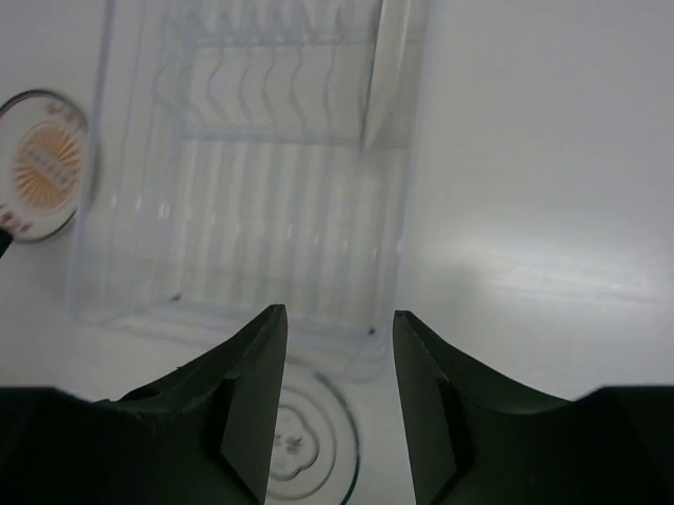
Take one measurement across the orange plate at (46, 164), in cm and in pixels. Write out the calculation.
True size ≈ 18.8 cm
Opposite edges: (44, 89), (44, 238)
Size in the image = 238 − 89 = 149 px
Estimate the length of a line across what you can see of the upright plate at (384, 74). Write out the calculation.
True size ≈ 2.8 cm
Opposite edges: (372, 72), (399, 76)
Size in the image = √((399 − 372)² + (76 − 72)²) = 27 px
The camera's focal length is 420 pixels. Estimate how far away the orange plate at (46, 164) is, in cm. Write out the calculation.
Distance = focal length × true size ÷ size in the image = 420 × 18.8 ÷ 149 = 53.0 cm
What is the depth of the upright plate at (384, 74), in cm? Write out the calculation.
Distance = focal length × true size ÷ size in the image = 420 × 2.8 ÷ 27 = 43.6 cm
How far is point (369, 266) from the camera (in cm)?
41.8
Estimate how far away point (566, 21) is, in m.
0.378
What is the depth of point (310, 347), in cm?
43.1
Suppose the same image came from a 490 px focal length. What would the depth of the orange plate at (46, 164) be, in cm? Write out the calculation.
Distance = focal length × true size ÷ size in the image = 490 × 18.8 ÷ 149 = 61.8 cm
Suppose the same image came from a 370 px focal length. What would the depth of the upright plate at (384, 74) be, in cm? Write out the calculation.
Distance = focal length × true size ÷ size in the image = 370 × 2.8 ÷ 27 = 38.4 cm
